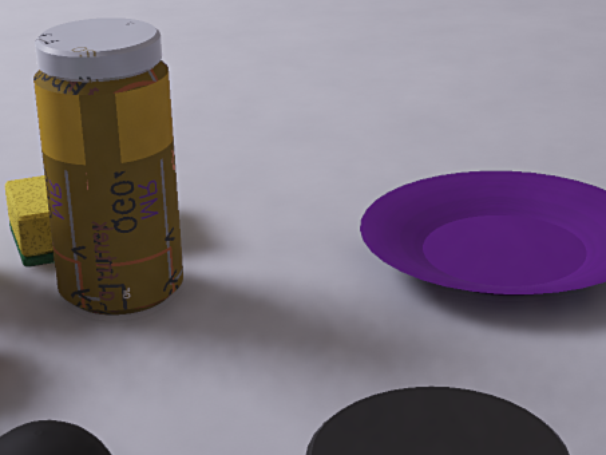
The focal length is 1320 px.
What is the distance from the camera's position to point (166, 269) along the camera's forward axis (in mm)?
678

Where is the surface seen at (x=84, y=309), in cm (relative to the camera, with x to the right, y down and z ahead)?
(-11.3, 4.3, 68.1)

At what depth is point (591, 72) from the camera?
39.79 inches

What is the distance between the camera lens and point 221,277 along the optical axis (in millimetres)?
715

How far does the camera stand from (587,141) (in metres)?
0.882

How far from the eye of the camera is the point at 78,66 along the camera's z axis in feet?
2.035

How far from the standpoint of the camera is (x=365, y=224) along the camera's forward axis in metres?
0.730

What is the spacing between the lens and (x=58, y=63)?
0.624 meters

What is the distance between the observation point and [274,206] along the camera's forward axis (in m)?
0.799

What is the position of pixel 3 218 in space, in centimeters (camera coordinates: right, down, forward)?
(-18.1, -0.5, 79.4)

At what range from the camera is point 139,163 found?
0.645 m

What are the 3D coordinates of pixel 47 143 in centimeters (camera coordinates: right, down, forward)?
(-12.6, -4.1, 64.7)
